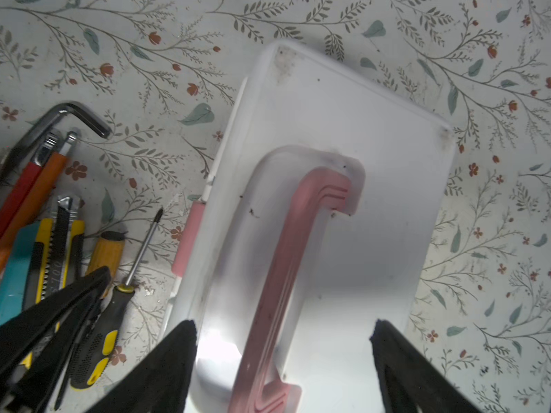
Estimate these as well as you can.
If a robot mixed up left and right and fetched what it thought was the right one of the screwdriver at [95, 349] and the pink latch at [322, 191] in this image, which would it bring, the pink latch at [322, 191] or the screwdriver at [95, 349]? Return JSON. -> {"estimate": "the screwdriver"}
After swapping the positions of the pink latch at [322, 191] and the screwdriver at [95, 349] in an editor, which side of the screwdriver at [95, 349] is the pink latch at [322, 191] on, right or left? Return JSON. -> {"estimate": "left"}
